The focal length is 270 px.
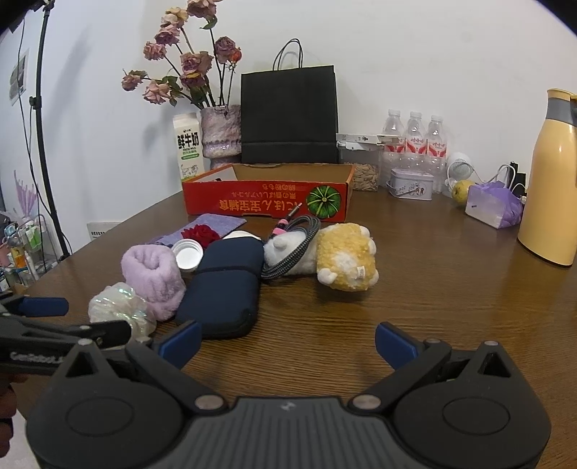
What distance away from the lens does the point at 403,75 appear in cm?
56.8

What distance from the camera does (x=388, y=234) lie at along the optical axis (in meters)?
0.417

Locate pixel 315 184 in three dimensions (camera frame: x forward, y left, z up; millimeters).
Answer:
(434, -43, 126)

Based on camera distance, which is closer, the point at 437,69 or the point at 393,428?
the point at 393,428

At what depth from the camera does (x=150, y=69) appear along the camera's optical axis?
2.284ft

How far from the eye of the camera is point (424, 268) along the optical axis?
32.0 cm

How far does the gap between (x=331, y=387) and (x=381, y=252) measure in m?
0.232

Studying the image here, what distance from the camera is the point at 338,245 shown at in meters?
0.239

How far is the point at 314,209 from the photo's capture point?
1.502ft

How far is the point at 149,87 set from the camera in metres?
0.517

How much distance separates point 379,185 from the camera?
0.690 meters

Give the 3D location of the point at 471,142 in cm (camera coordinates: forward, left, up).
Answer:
(59.9, -53.8, 34.6)

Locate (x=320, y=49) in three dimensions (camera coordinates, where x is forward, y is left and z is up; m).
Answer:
(0.588, -0.090, 0.600)

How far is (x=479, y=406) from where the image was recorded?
45 mm

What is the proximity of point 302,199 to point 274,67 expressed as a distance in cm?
50.3

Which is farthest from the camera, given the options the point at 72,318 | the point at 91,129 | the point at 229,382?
the point at 91,129

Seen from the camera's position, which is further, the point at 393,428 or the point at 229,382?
the point at 229,382

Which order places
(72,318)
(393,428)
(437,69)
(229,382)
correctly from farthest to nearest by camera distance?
(437,69) → (72,318) → (229,382) → (393,428)

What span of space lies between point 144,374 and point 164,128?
98.0cm

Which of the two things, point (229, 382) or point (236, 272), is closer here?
point (229, 382)

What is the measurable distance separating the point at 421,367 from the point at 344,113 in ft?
2.487

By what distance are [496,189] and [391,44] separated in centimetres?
48.7

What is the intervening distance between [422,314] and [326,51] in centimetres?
73.2
